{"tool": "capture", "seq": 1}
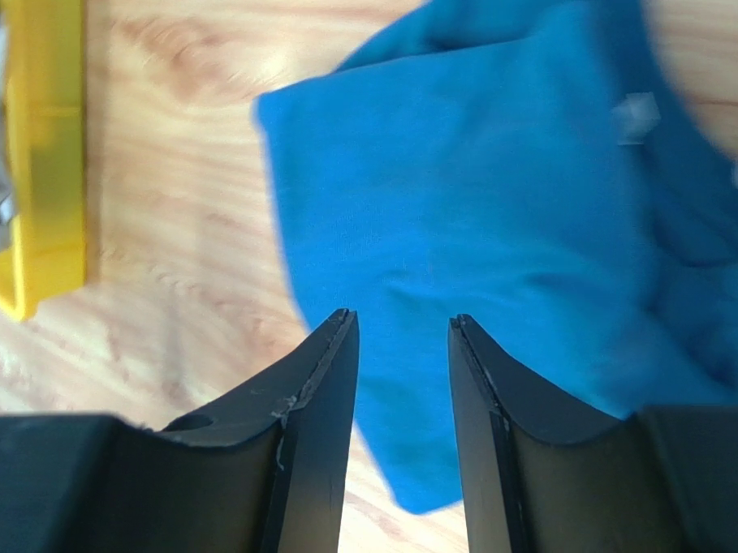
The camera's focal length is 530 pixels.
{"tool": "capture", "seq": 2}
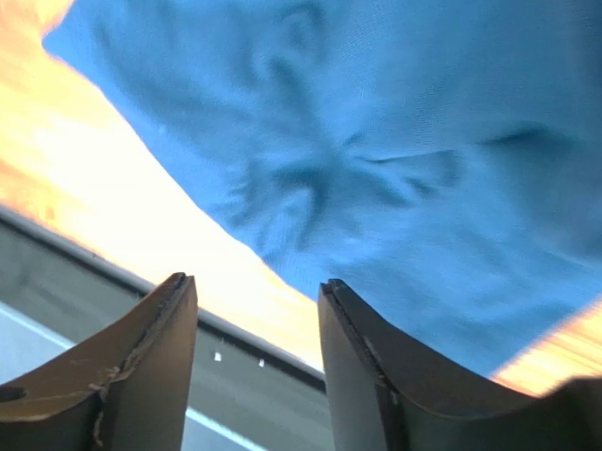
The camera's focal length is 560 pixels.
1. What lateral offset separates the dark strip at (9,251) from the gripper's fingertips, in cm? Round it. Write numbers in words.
Left by twenty centimetres.
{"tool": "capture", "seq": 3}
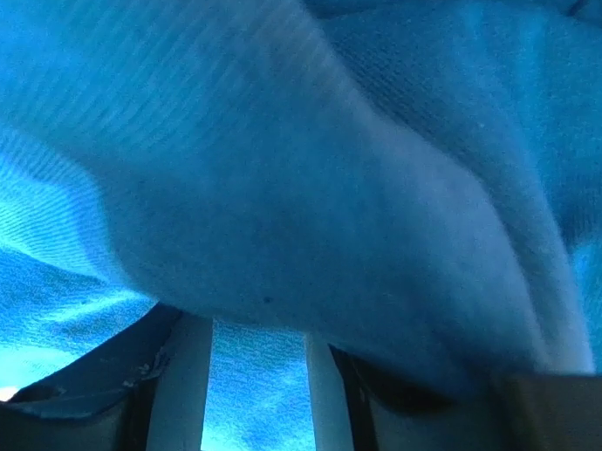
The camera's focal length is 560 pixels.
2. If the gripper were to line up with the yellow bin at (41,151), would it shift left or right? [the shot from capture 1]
Left.
